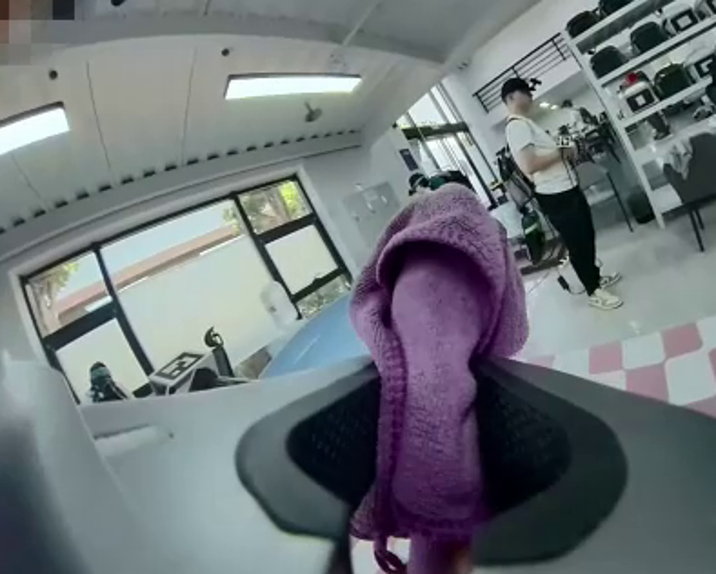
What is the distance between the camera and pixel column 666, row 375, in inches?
10 inches
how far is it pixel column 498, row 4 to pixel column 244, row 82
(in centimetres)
291 centimetres
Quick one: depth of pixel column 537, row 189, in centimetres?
143 centimetres
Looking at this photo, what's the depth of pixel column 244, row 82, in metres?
1.64 metres
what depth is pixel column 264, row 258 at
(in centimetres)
376 centimetres
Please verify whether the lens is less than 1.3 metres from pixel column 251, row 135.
no
